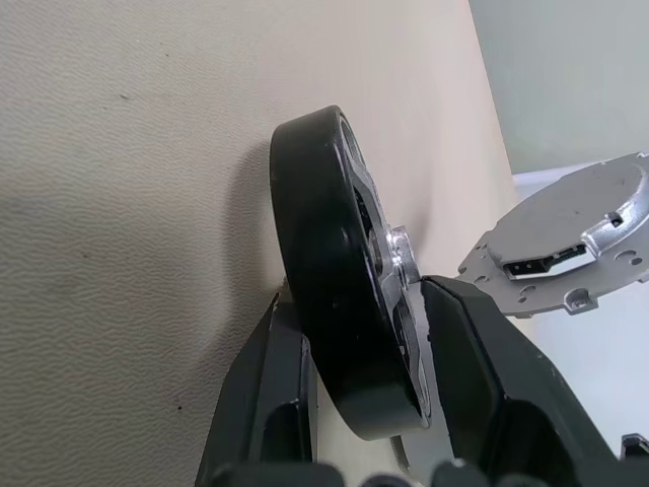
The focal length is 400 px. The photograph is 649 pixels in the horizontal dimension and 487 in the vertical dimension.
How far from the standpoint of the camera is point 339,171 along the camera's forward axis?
79mm

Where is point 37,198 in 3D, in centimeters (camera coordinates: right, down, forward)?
(-4.7, -0.8, 6.4)

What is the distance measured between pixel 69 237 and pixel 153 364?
0.092 feet

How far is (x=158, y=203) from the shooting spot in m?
0.08

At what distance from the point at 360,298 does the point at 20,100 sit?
2.58 inches

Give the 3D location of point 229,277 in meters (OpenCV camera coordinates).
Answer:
(-0.023, 0.008, 0.097)

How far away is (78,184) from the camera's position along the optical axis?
7.0 cm

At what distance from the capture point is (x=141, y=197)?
0.261ft

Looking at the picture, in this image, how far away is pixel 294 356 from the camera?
0.07 meters

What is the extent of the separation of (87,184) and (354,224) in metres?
0.05

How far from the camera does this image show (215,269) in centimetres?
9.3

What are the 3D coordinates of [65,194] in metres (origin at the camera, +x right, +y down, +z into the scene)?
(-0.044, -0.009, 0.068)

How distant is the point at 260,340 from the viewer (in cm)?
7.4

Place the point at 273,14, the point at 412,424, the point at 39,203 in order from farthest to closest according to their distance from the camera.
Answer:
1. the point at 273,14
2. the point at 412,424
3. the point at 39,203

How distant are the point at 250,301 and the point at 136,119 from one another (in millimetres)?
49

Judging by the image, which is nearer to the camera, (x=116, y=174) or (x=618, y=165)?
(x=116, y=174)

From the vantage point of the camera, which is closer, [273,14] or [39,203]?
[39,203]

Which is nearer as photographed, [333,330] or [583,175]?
[333,330]

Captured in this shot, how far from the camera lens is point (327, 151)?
0.266 feet

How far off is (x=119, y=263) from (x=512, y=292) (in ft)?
0.41

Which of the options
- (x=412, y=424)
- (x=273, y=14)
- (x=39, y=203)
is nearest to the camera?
(x=39, y=203)

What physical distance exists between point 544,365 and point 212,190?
0.08m

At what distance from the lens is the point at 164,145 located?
0.09m
